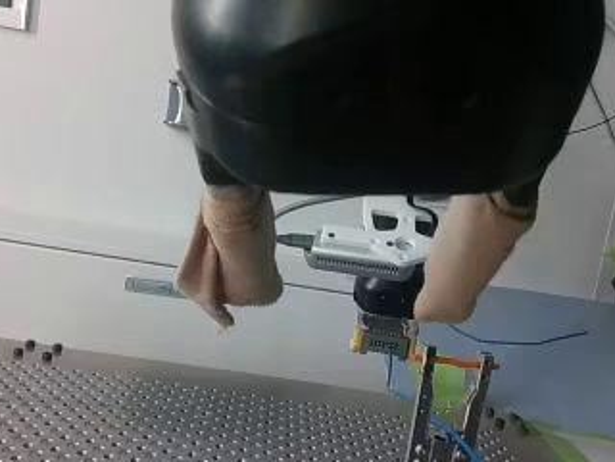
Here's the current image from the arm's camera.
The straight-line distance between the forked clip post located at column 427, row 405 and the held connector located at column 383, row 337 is 11.3 inches.
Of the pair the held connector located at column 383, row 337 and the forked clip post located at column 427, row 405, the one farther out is the held connector.
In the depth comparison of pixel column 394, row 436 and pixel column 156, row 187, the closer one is pixel column 394, row 436.
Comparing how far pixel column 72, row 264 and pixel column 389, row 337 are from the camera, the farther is pixel column 72, row 264.
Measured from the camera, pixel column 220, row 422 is 21.1 inches away.
